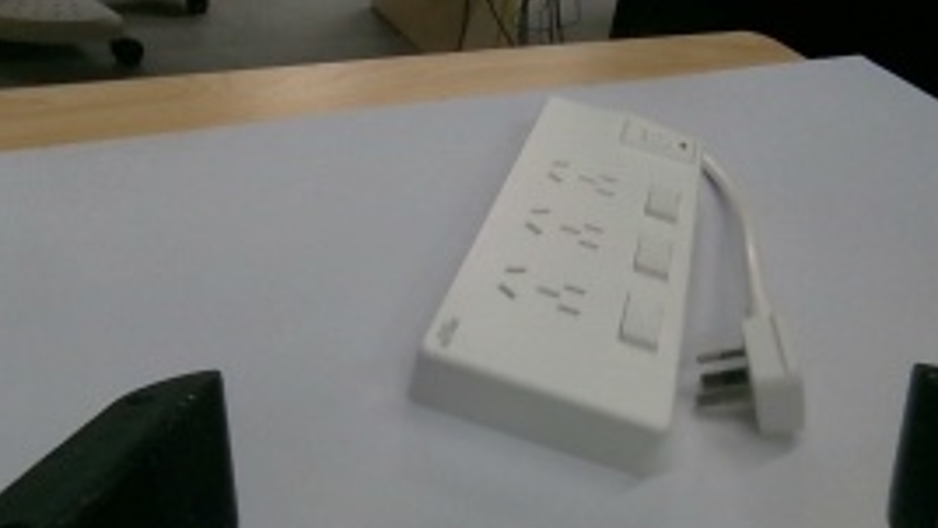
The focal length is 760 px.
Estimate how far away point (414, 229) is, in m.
0.336
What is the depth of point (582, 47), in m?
0.566
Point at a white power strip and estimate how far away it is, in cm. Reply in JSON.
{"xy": [551, 344], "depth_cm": 25.9}
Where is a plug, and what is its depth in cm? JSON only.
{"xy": [768, 372], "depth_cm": 25.8}
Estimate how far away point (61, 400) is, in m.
0.238
